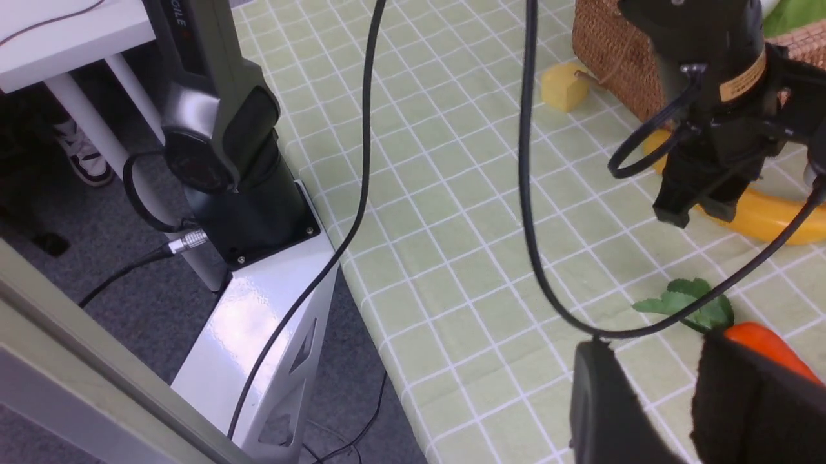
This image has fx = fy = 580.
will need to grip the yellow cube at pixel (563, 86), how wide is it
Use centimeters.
around 4.9 centimeters
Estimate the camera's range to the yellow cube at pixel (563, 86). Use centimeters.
around 61.8 centimeters
